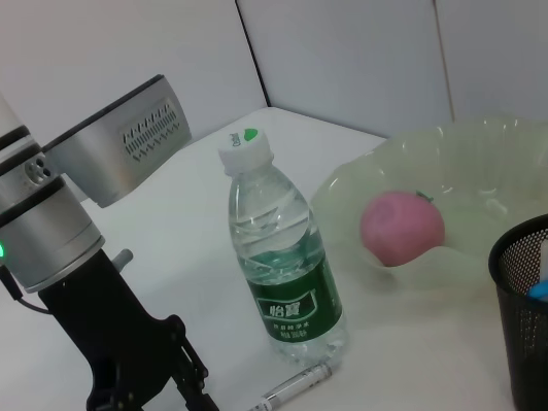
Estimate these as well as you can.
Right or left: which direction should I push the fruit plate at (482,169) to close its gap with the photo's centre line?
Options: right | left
left
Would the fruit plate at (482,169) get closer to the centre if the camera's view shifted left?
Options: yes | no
no
